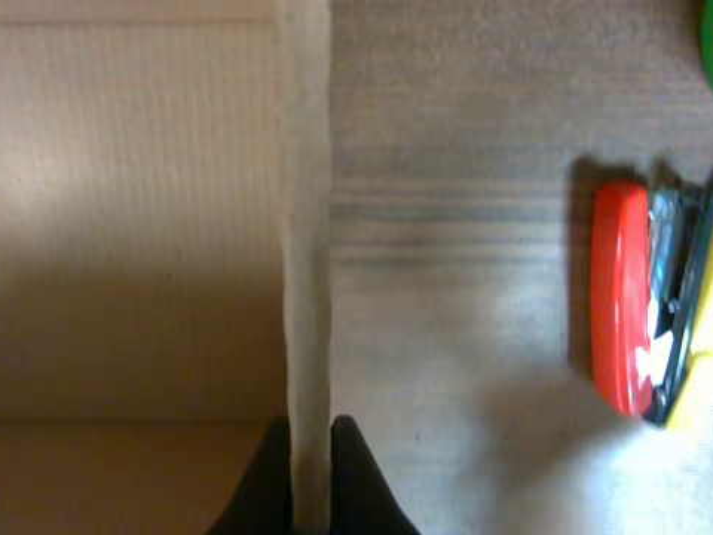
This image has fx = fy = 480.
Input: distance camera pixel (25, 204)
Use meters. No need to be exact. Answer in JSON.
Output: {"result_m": 0.14}
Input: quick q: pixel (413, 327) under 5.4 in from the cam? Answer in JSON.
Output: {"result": false}
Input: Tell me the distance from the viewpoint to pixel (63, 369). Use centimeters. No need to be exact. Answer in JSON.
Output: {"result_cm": 16}
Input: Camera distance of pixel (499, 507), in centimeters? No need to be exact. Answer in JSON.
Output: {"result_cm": 27}
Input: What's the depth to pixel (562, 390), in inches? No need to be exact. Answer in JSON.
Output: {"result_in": 10}
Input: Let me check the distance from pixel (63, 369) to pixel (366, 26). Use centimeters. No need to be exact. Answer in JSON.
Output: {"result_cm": 16}
